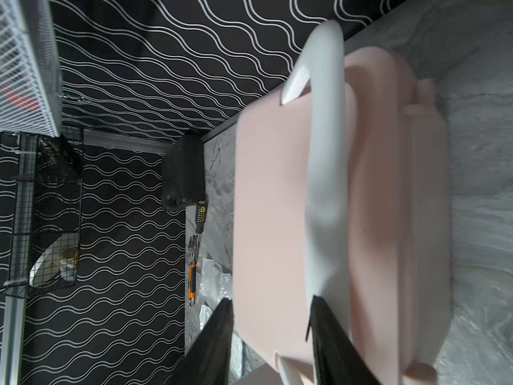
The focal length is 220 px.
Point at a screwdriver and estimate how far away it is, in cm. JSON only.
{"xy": [201, 206], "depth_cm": 59.8}
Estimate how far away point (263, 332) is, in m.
0.171
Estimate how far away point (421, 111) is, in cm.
11.1
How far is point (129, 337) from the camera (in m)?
0.671
